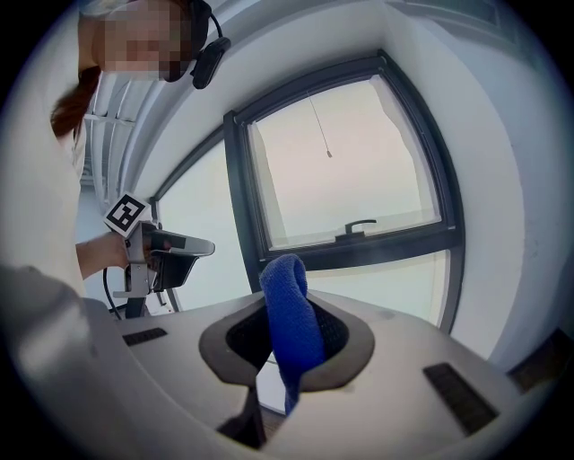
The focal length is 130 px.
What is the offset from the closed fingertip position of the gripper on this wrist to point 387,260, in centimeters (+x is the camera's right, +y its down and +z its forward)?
(38.1, 7.7, 33.4)

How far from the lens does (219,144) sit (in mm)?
801

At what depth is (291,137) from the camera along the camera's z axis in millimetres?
608

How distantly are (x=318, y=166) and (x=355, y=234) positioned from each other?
1.098 feet

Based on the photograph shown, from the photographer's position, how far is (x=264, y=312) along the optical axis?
0.250 feet

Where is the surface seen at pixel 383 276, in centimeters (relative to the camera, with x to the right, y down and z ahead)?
(40.3, 21.4, 48.7)

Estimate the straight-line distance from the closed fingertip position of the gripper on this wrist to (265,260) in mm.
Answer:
553

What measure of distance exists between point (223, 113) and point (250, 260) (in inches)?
34.60

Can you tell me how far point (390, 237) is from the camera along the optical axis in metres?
0.43

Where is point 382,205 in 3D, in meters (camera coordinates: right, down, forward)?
(0.383, -0.085, 0.484)

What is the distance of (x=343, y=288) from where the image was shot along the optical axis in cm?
56.4

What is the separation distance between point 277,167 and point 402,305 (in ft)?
2.93

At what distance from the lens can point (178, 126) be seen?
22.75 inches

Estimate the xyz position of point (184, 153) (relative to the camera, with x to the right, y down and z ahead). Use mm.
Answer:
(-850, -592, 856)

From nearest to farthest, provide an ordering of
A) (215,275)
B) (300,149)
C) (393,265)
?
(393,265) < (300,149) < (215,275)

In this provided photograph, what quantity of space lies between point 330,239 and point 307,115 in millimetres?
620

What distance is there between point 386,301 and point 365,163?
614 mm

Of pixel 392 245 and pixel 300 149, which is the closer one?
pixel 392 245

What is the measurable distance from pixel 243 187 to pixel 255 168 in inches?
5.07

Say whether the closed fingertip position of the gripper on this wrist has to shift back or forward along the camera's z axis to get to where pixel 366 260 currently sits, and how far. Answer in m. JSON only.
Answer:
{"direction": "forward", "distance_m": 0.365}

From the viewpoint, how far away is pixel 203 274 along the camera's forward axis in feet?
3.32

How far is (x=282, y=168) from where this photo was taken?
647mm

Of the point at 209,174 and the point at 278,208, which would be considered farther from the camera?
the point at 209,174

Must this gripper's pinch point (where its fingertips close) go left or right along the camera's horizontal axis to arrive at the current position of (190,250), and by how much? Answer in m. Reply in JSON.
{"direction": "left", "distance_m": 0.156}

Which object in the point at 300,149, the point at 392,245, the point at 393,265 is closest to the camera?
the point at 392,245

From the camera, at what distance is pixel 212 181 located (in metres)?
0.85

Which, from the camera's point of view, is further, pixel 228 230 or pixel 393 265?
pixel 228 230
